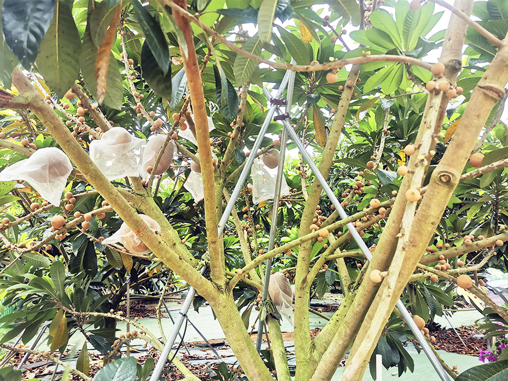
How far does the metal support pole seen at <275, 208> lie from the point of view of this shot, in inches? Roughly 73.6 inches
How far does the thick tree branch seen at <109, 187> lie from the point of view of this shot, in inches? Roughly 43.6 inches
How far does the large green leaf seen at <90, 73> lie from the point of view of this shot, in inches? Roughly 37.3 inches
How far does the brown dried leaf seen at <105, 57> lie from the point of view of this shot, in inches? Roughly 32.2 inches
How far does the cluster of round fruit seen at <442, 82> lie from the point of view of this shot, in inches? Roughly 37.2 inches
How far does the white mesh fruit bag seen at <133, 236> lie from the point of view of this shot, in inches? Roughly 58.0 inches
